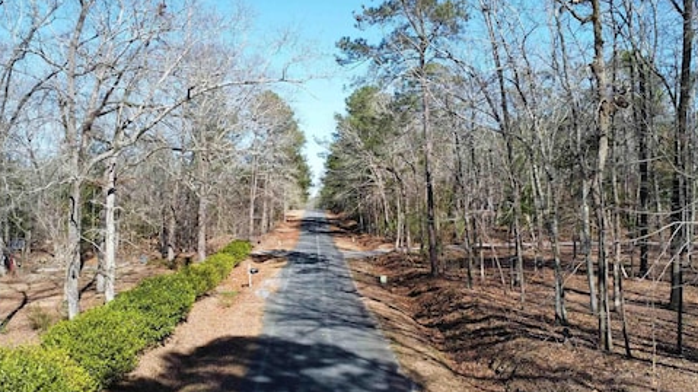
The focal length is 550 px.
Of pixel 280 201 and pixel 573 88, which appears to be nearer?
pixel 573 88

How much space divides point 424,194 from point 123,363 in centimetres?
1951

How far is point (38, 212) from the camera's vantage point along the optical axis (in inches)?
784

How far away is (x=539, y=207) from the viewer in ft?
36.1

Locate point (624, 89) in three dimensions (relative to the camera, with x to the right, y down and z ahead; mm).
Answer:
(6102, -2351, 12269)

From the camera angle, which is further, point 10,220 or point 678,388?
point 10,220

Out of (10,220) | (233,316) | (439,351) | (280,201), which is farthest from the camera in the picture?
(280,201)

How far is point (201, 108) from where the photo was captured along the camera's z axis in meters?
16.9

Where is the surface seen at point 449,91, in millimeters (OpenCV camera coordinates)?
(2208, -2295, 12200)

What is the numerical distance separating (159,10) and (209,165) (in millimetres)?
10617

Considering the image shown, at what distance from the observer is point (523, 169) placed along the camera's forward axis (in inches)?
738

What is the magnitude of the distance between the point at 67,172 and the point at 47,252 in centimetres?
3155

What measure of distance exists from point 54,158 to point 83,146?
4.70ft

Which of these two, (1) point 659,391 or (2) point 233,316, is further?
(2) point 233,316

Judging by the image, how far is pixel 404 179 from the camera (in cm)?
3142

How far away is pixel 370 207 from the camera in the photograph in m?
48.9

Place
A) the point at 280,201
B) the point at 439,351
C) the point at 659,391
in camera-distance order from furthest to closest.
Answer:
the point at 280,201
the point at 439,351
the point at 659,391

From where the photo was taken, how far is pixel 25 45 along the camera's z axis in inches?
455

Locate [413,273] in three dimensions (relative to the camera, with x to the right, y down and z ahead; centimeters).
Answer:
(266, 319, 2278)

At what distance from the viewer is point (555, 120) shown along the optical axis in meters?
13.5

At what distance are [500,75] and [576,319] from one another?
5854 mm

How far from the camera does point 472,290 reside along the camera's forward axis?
16663 mm

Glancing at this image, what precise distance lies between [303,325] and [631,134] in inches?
414
